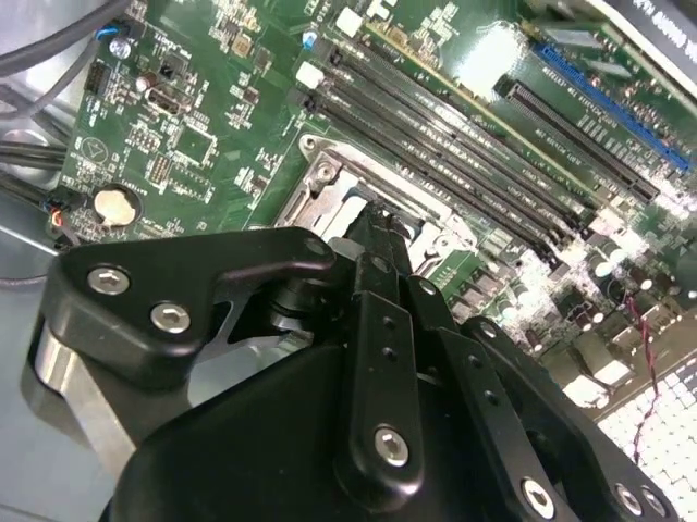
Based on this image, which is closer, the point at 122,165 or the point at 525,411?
the point at 525,411

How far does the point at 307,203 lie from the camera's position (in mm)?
208

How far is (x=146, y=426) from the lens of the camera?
63 mm

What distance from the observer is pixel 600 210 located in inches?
7.95

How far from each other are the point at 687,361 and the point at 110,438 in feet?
0.831

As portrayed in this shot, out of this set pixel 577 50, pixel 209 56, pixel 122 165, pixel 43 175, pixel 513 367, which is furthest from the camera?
pixel 43 175

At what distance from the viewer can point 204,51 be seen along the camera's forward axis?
0.180m

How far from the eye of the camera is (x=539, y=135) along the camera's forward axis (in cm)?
19.2

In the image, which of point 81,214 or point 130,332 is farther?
point 81,214

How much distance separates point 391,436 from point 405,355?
0.022m

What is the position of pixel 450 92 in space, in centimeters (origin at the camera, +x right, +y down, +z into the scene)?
(4.4, -7.1, 18.3)

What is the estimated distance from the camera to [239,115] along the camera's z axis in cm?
19.3

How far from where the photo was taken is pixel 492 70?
18.0 cm

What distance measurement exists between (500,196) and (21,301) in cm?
22.8

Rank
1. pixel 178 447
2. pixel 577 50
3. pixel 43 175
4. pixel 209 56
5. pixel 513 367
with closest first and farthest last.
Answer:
pixel 178 447 → pixel 513 367 → pixel 577 50 → pixel 209 56 → pixel 43 175

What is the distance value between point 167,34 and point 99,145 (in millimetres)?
63

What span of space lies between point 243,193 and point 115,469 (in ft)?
0.532

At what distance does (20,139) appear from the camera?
0.216 metres

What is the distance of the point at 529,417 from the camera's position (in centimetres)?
9.6

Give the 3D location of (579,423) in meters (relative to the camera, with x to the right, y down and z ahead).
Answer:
(0.050, 0.035, 0.092)

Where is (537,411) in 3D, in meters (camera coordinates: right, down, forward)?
(0.043, 0.034, 0.096)

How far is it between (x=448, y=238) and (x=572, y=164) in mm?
66

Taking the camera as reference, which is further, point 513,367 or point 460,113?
point 460,113
